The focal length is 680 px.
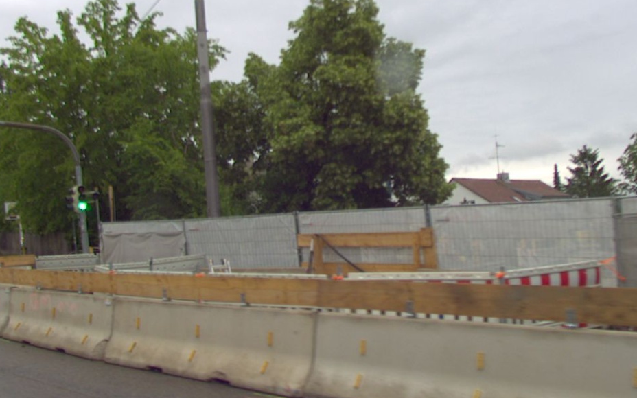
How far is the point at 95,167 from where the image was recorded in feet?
97.0

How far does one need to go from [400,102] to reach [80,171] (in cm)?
1677

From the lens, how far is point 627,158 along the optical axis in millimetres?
36877

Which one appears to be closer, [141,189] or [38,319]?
[38,319]

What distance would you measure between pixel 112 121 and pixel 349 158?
1671 centimetres

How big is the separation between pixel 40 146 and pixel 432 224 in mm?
20359

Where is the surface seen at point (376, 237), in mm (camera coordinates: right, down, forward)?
(1150, 763, 13796)

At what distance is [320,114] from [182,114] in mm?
10995

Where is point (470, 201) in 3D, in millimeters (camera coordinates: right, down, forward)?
(2656, 47, 12235)

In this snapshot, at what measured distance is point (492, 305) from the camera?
5598 millimetres

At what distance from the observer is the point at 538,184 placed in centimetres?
7930

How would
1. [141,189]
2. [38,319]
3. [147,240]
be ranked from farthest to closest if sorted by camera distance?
1. [141,189]
2. [147,240]
3. [38,319]

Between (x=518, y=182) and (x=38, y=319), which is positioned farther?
(x=518, y=182)

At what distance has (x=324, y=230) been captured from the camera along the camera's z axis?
48.9 feet

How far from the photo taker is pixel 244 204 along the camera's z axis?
779 inches

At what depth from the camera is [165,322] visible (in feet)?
26.5

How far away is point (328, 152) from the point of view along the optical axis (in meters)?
17.1

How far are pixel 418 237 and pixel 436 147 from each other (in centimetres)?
530

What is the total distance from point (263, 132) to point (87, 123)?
15570 millimetres

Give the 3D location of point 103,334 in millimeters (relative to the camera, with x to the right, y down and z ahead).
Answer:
(-2861, 1753, 8880)

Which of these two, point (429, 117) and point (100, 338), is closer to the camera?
point (100, 338)

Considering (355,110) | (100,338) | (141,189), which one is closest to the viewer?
(100,338)

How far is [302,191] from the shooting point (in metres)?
19.2
